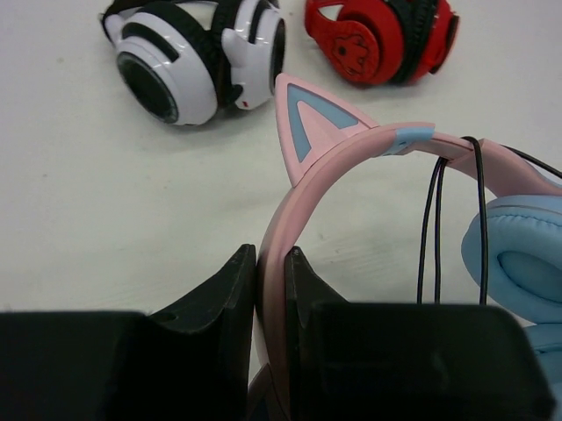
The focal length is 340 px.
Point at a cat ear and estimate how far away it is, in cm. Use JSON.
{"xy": [314, 120], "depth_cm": 14.8}
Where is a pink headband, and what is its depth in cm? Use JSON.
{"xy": [327, 136], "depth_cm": 14.7}
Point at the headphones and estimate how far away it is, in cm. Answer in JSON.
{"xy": [184, 70], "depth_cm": 25.4}
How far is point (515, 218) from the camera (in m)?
0.176
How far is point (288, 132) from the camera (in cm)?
14.2
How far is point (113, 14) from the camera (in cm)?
30.6
